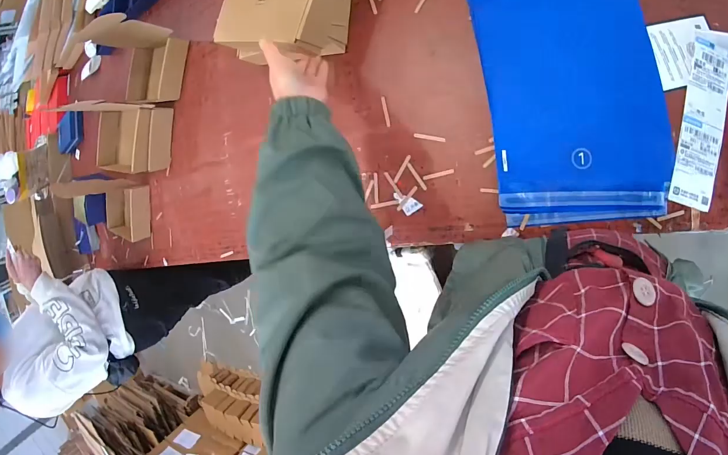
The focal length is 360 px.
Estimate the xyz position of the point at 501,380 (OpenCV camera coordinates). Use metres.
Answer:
(0.074, 0.085, 0.176)

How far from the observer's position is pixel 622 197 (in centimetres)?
41.4

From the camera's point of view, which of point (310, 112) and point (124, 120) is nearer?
point (310, 112)

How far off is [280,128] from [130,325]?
0.924m

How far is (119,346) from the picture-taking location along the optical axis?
0.884 m

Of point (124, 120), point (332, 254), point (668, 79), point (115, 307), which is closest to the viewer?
point (332, 254)

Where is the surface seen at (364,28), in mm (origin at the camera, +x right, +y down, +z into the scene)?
(-14, -331, 535)

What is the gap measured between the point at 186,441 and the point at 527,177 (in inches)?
119.54

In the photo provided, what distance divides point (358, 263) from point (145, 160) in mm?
731

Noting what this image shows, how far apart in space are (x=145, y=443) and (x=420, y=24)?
3510 millimetres

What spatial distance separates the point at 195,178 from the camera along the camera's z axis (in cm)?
78.2

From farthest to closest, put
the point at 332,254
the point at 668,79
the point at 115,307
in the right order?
the point at 115,307 > the point at 668,79 > the point at 332,254

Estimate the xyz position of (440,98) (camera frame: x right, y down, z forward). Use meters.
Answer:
(0.107, -0.195, 0.505)

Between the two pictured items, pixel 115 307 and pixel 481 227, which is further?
pixel 115 307

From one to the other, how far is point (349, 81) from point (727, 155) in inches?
24.35

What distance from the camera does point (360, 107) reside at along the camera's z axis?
0.562m

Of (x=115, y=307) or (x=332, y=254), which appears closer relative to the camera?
(x=332, y=254)

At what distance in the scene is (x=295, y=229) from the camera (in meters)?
0.338

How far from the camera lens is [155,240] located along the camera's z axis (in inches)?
36.69

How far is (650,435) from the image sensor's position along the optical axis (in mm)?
121

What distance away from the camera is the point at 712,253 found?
908 millimetres

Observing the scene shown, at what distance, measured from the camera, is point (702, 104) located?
32.7cm

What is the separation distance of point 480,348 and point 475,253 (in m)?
0.303
